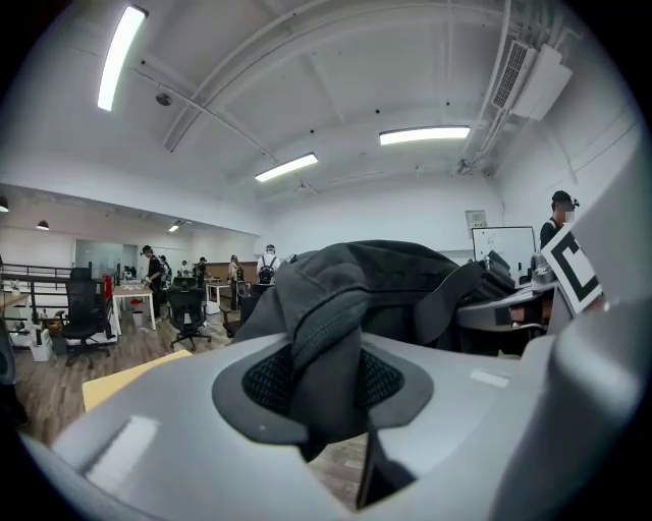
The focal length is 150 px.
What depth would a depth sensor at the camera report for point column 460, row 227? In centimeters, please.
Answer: 244 centimetres
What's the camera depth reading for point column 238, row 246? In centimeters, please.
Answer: 478 centimetres
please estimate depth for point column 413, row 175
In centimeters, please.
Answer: 279 centimetres
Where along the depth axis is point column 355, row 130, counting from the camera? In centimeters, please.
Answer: 205 centimetres
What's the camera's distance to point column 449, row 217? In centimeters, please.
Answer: 253 centimetres
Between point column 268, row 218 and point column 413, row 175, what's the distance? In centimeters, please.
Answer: 386 centimetres
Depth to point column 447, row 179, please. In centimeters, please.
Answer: 251 centimetres
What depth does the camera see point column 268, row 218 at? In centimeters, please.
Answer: 426 centimetres
